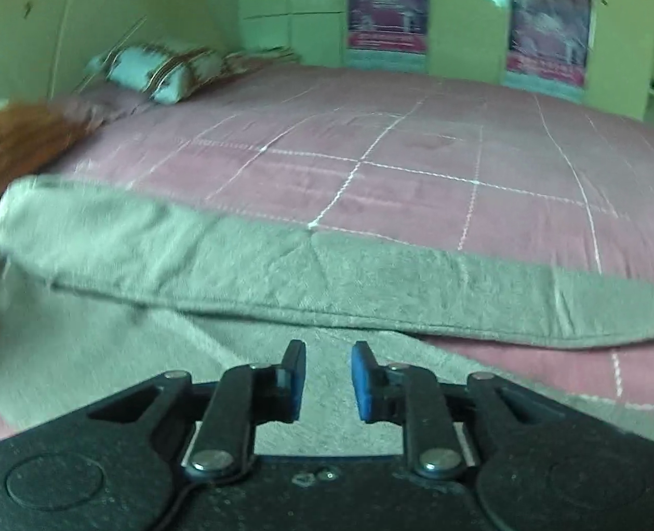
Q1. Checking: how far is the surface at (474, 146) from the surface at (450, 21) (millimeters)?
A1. Approximately 1312 mm.

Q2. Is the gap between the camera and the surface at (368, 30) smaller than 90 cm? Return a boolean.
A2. False

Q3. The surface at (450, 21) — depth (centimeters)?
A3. Approximately 144.7 cm.

